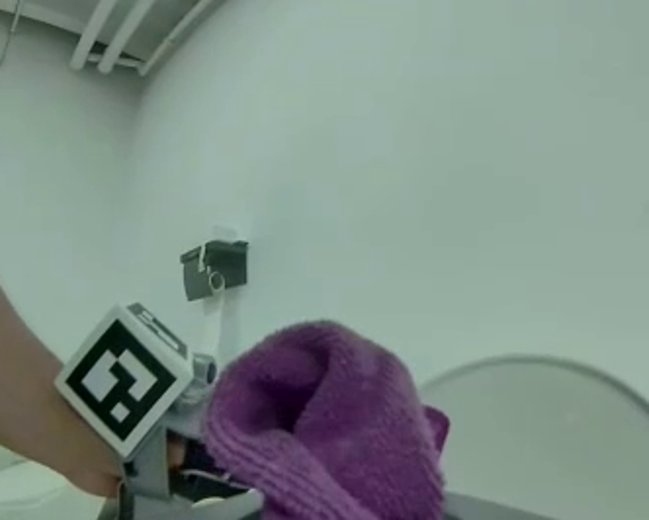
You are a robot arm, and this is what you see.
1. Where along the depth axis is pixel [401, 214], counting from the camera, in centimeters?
Approximately 54.3 cm.
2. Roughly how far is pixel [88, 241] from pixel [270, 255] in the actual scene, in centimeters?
Approximately 126.0 cm.
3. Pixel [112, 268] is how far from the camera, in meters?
Approximately 1.450 m.
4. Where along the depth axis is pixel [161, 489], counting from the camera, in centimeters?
Approximately 16.1 cm.
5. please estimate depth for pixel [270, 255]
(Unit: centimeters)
Approximately 71.9 cm.
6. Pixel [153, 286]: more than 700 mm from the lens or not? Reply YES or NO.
YES.
